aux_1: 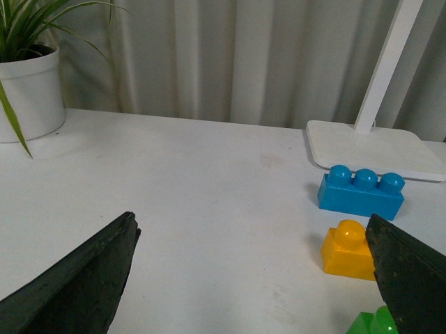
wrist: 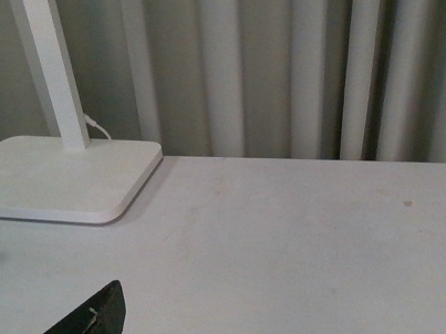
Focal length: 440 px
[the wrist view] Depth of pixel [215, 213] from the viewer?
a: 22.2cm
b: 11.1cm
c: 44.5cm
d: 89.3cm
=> c
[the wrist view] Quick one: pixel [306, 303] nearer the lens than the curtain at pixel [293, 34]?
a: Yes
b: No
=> a
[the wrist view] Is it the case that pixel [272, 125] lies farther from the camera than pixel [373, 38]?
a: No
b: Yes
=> b
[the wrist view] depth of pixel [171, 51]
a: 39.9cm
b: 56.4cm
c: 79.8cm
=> b
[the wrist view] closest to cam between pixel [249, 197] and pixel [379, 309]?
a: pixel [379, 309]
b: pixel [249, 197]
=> a
